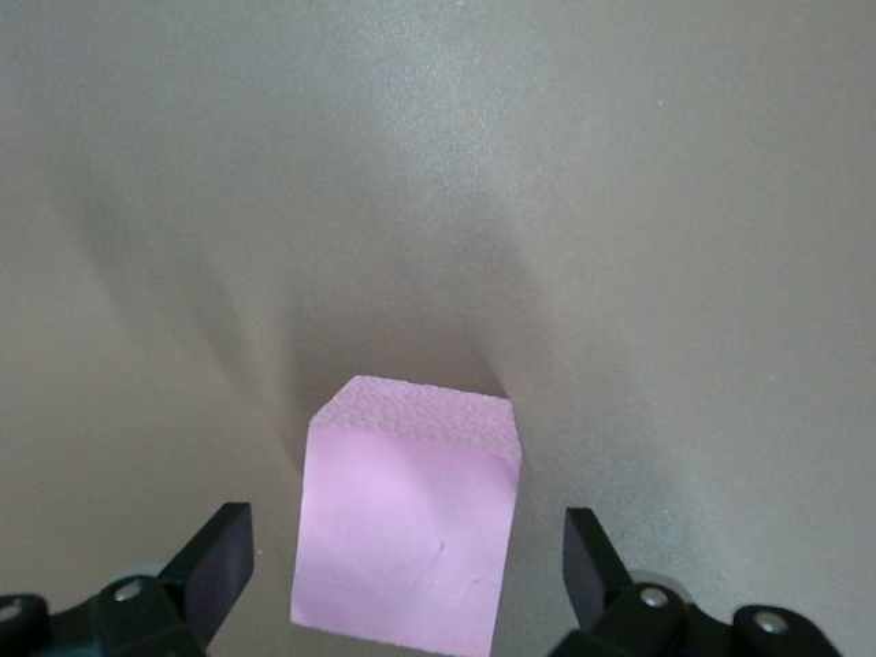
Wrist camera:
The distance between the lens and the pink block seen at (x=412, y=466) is 14.6 cm.
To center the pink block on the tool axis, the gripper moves 0.2 cm right and 2.7 cm up.
